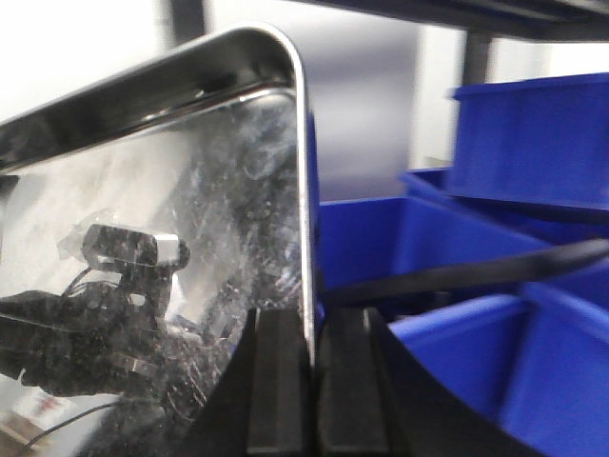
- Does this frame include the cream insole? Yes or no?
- no
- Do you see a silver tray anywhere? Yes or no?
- yes
